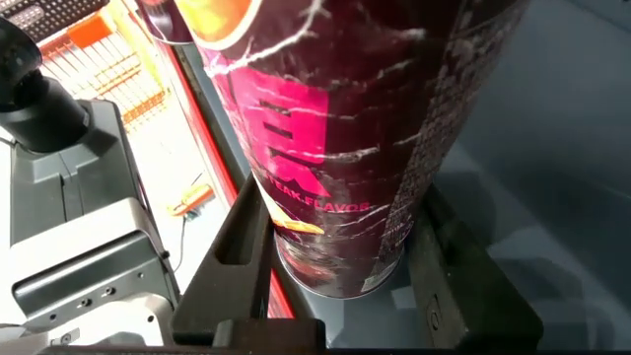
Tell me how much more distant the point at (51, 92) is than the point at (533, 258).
23.1 cm
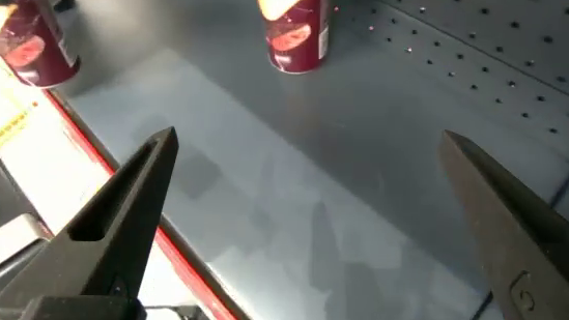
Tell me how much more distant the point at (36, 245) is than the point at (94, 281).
38.5 cm
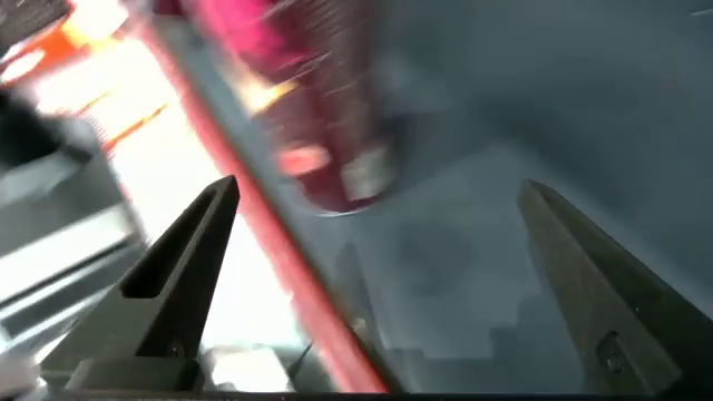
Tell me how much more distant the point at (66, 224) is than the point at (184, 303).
31.8 cm
